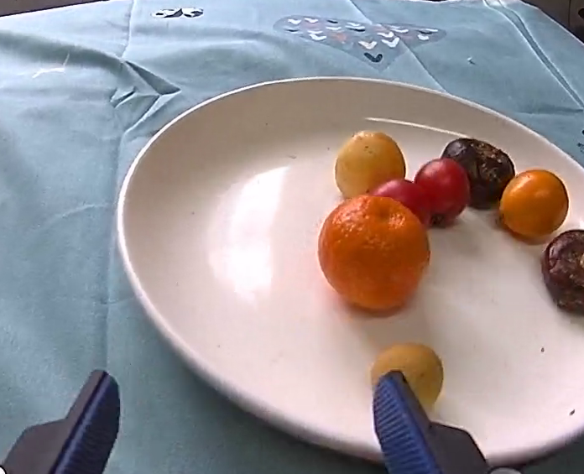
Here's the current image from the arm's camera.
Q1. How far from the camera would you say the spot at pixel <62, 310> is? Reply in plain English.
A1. The depth is 200 millimetres.

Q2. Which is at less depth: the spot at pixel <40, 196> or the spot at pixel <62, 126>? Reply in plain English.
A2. Pretty sure it's the spot at pixel <40, 196>.

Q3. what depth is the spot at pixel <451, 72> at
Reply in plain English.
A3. Roughly 384 millimetres from the viewpoint.

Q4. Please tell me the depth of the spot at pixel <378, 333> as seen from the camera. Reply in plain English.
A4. Roughly 206 millimetres from the viewpoint.

